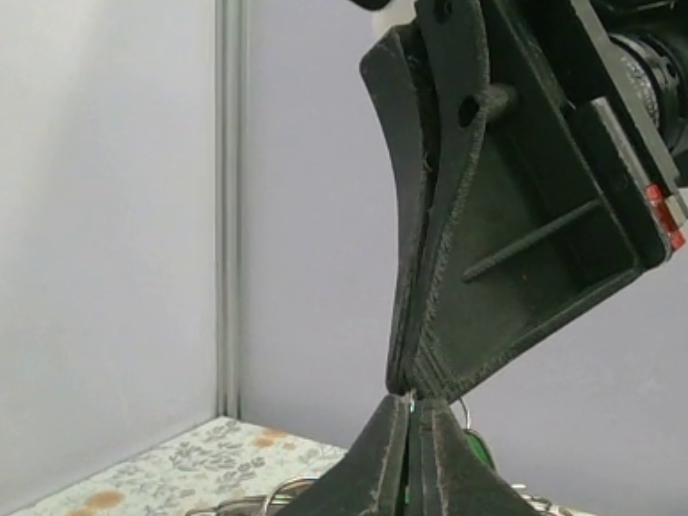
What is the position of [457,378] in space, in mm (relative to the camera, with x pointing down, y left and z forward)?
(29, -27, 162)

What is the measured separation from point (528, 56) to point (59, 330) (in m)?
0.73

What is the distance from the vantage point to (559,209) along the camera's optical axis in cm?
19.2

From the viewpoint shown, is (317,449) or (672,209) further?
(317,449)

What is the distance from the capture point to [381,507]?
0.08 meters

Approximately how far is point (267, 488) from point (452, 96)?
694 mm

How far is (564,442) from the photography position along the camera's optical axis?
81.0 centimetres

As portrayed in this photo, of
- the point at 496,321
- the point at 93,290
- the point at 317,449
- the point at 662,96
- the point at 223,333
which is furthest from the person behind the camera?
the point at 223,333

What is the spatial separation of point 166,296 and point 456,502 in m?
0.89

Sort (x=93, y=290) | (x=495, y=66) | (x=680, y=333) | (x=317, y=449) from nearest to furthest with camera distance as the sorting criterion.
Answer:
(x=495, y=66) < (x=680, y=333) < (x=93, y=290) < (x=317, y=449)

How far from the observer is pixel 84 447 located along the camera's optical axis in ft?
2.79

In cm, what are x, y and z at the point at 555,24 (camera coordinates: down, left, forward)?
(-6.7, -6.1, 20.1)

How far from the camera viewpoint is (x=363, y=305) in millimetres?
931

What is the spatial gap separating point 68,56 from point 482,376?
2.406ft

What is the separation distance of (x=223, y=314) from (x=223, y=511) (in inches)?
13.98

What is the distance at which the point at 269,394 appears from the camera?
1.03 meters

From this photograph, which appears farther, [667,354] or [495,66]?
[667,354]

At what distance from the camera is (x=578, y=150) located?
0.19 meters

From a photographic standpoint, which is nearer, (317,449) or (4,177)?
(4,177)

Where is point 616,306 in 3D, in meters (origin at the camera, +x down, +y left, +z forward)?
(0.055, -0.313, 0.765)

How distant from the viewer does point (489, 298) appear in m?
0.17

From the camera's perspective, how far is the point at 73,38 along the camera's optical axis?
0.78m

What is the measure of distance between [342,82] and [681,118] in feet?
2.32
